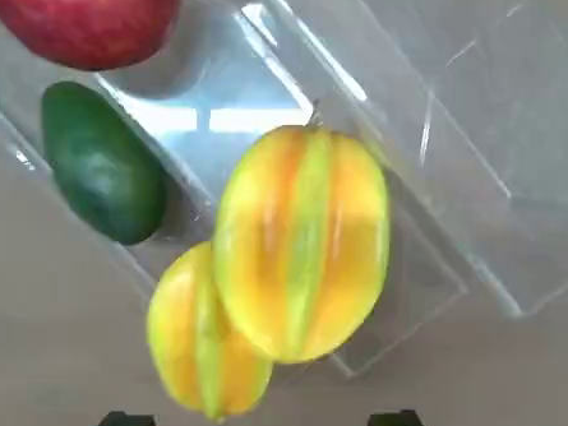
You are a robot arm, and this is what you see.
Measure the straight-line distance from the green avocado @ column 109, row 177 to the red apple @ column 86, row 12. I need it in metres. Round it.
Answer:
approx 0.10m
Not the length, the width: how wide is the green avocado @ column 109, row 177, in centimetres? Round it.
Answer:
About 5cm across.
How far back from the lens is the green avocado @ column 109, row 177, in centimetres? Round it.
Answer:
Close to 26cm.
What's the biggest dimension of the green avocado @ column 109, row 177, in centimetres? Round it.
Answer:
I make the green avocado @ column 109, row 177 about 9cm.
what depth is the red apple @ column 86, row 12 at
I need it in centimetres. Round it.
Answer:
Maybe 17cm.
